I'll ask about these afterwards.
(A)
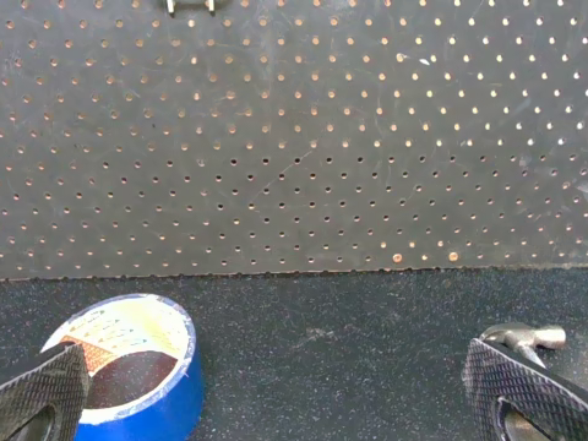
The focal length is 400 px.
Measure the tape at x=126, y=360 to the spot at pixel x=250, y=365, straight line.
8.8 cm
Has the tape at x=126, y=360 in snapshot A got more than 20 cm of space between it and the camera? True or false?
True
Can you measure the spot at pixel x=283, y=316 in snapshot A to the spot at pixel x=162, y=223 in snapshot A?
13.0 cm
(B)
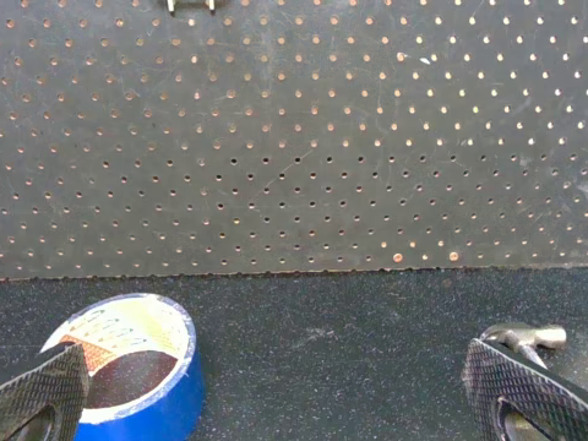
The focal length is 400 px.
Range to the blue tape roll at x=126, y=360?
27.8 cm
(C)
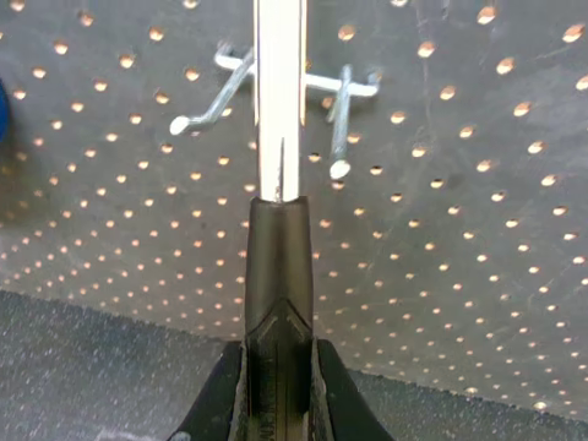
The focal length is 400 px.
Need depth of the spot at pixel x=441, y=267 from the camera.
20.7 cm
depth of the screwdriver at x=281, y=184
8.5 cm
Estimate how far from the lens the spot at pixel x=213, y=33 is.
13.8 cm
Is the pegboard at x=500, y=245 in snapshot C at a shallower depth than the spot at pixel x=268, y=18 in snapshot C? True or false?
False
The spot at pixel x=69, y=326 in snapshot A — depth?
23.5 cm
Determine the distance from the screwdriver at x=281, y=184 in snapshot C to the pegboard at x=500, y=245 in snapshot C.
14.3 cm
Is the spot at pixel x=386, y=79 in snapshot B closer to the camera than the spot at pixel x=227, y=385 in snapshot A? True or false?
False
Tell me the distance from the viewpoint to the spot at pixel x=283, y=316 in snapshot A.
31.9 cm
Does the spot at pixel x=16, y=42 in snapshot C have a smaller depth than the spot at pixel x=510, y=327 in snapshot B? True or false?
True
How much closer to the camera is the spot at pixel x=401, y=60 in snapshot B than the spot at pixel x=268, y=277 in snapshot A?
5.9 cm
